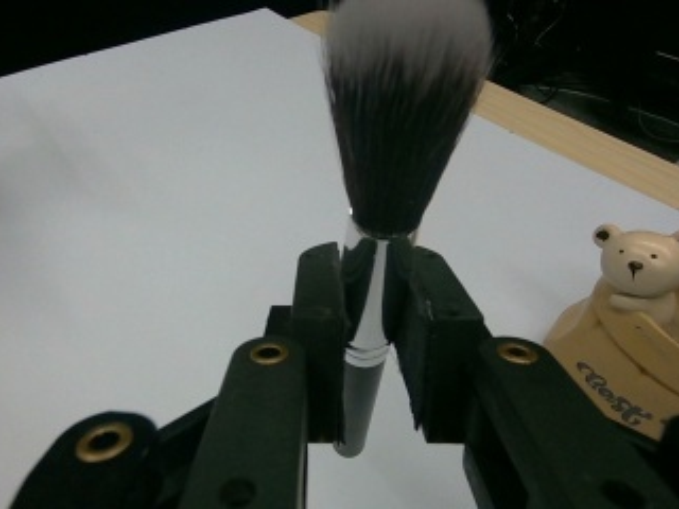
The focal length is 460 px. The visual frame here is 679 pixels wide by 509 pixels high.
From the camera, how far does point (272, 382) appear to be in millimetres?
62

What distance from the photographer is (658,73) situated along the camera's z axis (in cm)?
164.8

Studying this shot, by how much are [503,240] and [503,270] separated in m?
0.027

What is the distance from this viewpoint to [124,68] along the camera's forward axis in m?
0.495

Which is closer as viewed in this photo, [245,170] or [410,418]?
[410,418]

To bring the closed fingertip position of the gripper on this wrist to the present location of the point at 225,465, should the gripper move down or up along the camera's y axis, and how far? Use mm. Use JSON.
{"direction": "down", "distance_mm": 16}

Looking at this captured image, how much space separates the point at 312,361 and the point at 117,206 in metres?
0.316

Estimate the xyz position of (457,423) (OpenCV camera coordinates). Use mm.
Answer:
(20, 28, 78)

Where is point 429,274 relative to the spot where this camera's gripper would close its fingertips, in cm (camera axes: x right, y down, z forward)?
(1.0, -0.3, -2.8)

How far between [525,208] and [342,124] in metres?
0.301

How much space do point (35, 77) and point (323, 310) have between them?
55.6 centimetres

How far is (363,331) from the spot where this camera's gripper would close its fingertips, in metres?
0.023

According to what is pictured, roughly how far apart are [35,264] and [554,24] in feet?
6.506

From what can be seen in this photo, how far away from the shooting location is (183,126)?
1.365 feet

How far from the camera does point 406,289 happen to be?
0.085m

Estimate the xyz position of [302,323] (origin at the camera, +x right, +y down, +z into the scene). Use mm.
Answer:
(-6, 11, 72)

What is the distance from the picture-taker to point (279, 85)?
46.9 cm

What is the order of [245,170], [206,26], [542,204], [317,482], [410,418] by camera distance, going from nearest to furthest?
1. [317,482]
2. [410,418]
3. [542,204]
4. [245,170]
5. [206,26]

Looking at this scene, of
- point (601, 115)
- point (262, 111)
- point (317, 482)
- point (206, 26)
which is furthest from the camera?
point (601, 115)

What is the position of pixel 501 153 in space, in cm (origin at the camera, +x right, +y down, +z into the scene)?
(13.6, -8.4, 38.9)

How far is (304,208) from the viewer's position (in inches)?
13.33

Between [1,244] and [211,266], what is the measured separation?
152mm

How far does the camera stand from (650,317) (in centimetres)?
17.9

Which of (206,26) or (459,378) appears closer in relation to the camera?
(459,378)

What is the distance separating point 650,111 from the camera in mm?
1676

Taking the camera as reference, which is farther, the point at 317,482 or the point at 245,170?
the point at 245,170

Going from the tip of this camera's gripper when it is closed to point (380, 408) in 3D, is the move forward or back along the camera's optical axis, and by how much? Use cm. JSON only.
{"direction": "forward", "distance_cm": 12.2}
